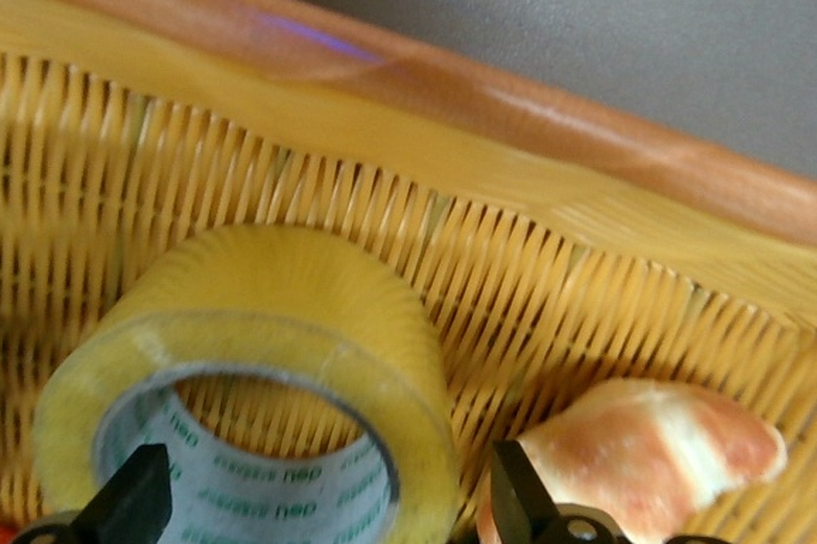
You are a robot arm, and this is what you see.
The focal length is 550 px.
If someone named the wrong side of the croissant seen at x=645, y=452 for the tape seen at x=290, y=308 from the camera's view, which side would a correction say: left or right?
left

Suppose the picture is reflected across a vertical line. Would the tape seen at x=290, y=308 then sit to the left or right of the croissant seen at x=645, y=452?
right

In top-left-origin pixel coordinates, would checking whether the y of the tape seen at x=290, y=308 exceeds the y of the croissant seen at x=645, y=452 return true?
no

